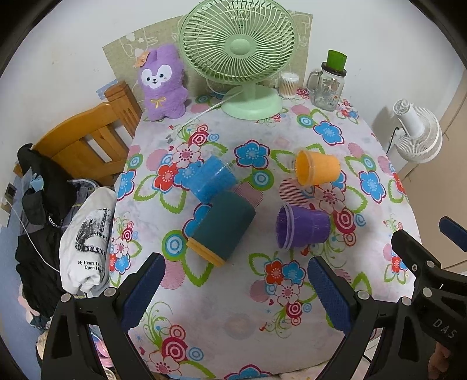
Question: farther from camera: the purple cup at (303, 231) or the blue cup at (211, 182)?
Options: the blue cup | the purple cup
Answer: the blue cup

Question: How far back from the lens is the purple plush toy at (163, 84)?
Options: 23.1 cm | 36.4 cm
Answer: 36.4 cm

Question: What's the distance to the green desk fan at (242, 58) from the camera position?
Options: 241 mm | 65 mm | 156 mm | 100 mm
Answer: 241 mm

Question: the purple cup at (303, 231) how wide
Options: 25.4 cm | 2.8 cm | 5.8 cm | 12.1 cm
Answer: 5.8 cm

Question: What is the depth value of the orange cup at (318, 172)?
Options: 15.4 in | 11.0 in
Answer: 11.0 in

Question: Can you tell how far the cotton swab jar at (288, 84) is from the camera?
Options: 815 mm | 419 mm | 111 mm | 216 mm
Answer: 419 mm

